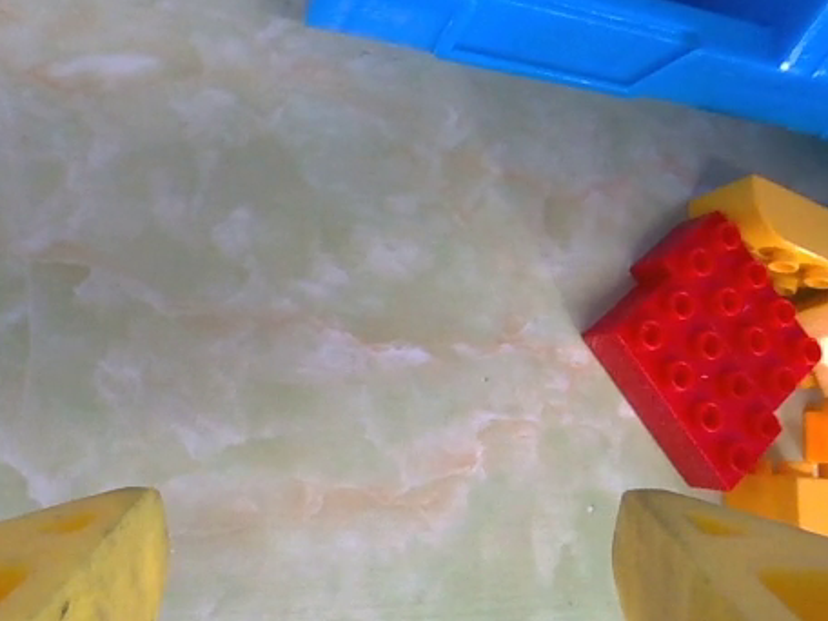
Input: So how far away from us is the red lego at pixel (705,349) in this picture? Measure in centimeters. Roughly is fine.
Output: I'd say 23 centimeters.
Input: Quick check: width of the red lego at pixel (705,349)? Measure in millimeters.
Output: 63 millimeters
